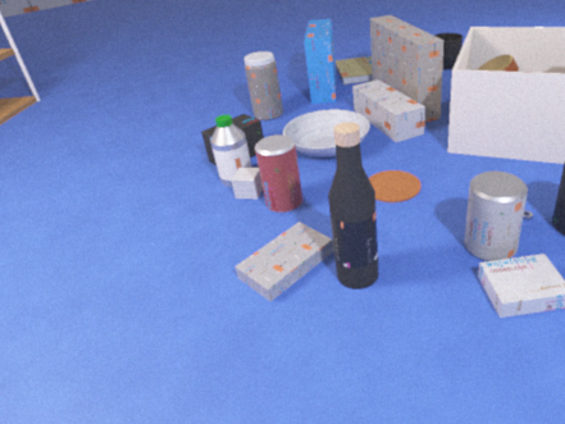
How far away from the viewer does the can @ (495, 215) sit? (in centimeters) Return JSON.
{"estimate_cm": 57.0}

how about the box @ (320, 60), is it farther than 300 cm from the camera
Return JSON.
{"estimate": false}

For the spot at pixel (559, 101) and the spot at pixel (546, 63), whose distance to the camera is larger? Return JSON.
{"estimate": "spot at pixel (546, 63)"}

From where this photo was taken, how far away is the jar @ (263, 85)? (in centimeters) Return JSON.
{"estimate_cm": 105.5}

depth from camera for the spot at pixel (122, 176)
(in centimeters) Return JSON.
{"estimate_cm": 98.4}

